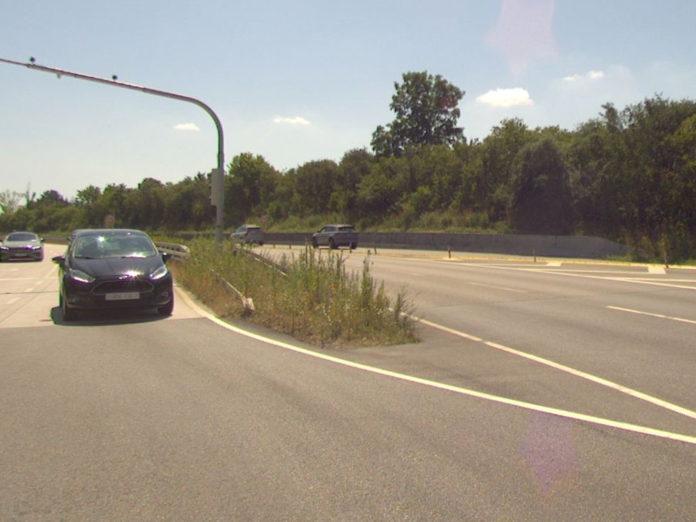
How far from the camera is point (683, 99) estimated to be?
35.8 meters

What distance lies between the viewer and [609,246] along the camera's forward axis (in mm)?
34825

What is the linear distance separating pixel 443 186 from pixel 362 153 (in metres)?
14.6

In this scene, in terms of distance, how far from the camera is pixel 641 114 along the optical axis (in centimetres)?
3319

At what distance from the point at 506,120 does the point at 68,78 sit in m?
28.1

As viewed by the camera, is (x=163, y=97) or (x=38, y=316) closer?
(x=38, y=316)

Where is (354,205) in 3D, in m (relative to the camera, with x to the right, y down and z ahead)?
(0.71, -4.56, 61.07)

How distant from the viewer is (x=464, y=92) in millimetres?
61958

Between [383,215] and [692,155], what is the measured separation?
26.0 m

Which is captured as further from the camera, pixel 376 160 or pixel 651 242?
pixel 376 160

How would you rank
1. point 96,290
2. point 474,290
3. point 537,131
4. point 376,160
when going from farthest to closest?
point 376,160
point 537,131
point 474,290
point 96,290

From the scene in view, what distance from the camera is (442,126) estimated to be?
206 feet

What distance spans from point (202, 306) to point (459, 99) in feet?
168

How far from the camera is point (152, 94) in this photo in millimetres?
22144

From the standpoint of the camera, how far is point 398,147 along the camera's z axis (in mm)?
62417

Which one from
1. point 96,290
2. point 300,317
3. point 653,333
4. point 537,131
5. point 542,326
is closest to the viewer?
point 653,333

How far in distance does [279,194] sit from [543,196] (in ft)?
134

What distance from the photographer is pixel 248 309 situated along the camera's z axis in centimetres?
1291

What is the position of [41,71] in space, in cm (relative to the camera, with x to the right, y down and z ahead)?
(-845, -518, 2134)

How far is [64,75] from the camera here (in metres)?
21.5

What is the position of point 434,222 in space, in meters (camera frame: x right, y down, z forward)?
(5.70, -2.46, 47.02)

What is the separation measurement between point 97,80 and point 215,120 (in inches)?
133

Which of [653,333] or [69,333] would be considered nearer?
[653,333]
